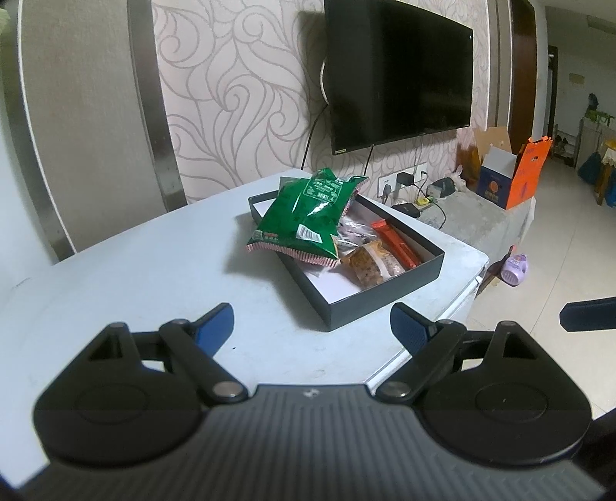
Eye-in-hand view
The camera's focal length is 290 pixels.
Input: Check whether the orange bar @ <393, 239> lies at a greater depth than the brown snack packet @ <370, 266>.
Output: yes
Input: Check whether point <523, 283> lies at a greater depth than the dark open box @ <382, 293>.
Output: yes
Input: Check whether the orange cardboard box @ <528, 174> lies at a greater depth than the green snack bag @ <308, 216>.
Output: yes
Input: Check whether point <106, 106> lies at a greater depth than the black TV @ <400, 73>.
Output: no
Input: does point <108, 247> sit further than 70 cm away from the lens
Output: no
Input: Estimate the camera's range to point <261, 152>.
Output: 78.2 cm
